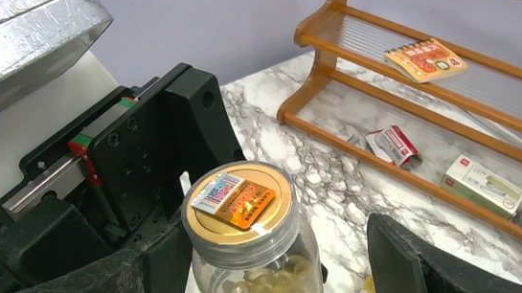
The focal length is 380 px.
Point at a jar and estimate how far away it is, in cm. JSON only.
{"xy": [259, 273], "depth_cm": 12.9}
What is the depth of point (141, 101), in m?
0.144
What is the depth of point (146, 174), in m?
0.156
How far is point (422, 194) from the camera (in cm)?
59.8
